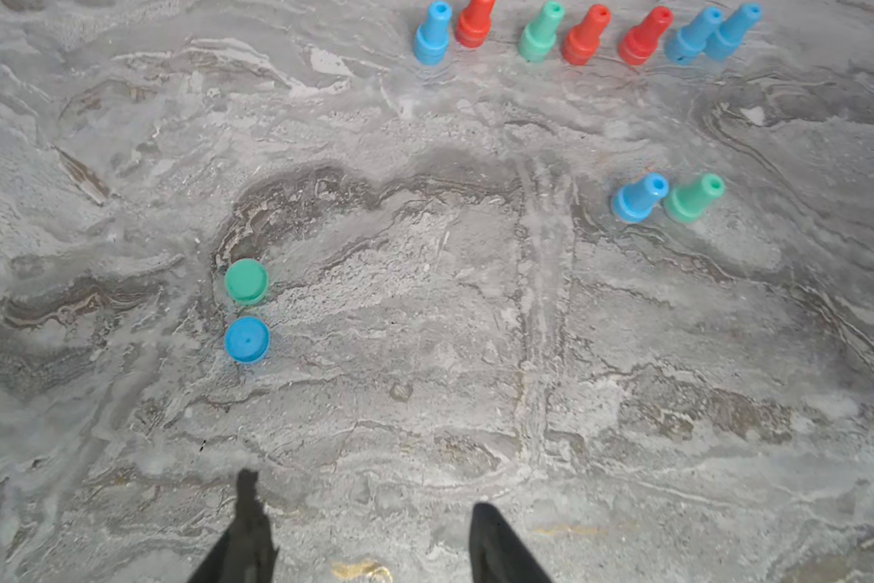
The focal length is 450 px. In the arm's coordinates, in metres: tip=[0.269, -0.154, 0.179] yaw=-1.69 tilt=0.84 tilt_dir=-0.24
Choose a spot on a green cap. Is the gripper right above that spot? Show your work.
Green cap: pixel (247, 282)
Spot straight below the gripper: (332, 484)
Error right in the picture ≈ -0.056 m
Error up in the picture ≈ 0.109 m
Picture right, in the arm's axes = (cos(yaw), sin(yaw)) = (cos(-1.69), sin(-1.69)) = (-0.119, -0.993)
Picture up, in the arm's axes = (-sin(yaw), cos(yaw)) = (0.993, -0.119)
Move = error right × picture right + error up × picture up = -0.056 × (-0.119, -0.993) + 0.109 × (0.993, -0.119) = (0.115, 0.043) m
New position = tip + move = (0.269, -0.154) + (0.115, 0.043) = (0.384, -0.111) m
Length of the move = √(0.115² + 0.043²) = 0.123 m
Lined up (within 0.02 m)? 0.123 ≥ 0.02, so no
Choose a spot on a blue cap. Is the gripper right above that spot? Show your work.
Blue cap: pixel (247, 338)
Spot straight below the gripper: (332, 484)
Error right in the picture ≈ -0.053 m
Error up in the picture ≈ 0.075 m
Picture right, in the arm's axes = (cos(yaw), sin(yaw)) = (cos(-1.69), sin(-1.69)) = (-0.119, -0.993)
Picture up, in the arm's axes = (-sin(yaw), cos(yaw)) = (0.993, -0.119)
Move = error right × picture right + error up × picture up = -0.053 × (-0.119, -0.993) + 0.075 × (0.993, -0.119) = (0.081, 0.044) m
New position = tip + move = (0.269, -0.154) + (0.081, 0.044) = (0.350, -0.110) m
Length of the move = √(0.081² + 0.044²) = 0.092 m
Lined up (within 0.02 m)? 0.092 ≥ 0.02, so no
